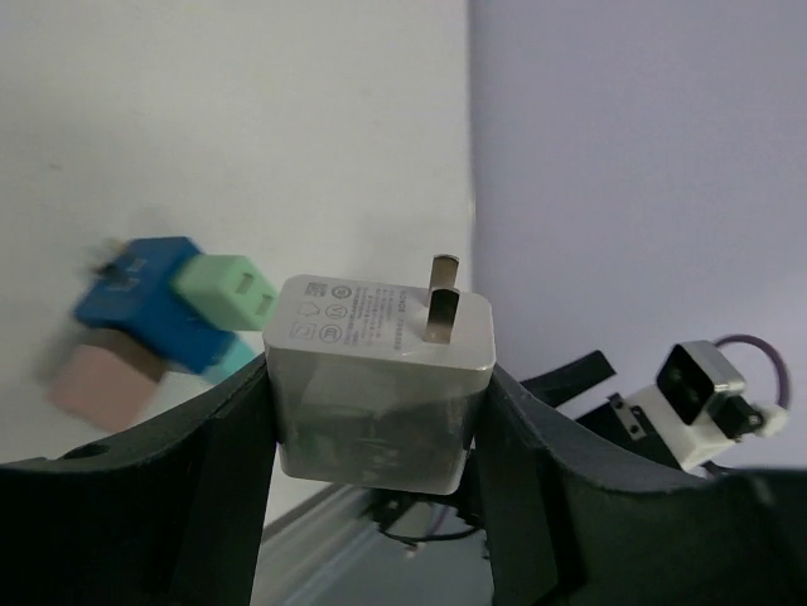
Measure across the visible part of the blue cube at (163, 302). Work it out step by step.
Physical size ≈ 6.2 cm
Edge pixels: (145, 345), (191, 241)
Size in pixels = √((191 - 145)² + (345 - 241)²) = 114 px
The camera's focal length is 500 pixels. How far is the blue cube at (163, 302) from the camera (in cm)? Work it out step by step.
Distance from the camera = focal length × physical size / size in pixels = 500 × 6.2 / 114 = 27.2 cm
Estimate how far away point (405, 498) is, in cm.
58.2
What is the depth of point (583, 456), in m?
0.076
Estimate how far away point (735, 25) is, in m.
0.653
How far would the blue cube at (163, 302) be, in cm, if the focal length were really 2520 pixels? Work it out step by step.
Distance from the camera = focal length × physical size / size in pixels = 2520 × 6.2 / 114 = 137.1 cm
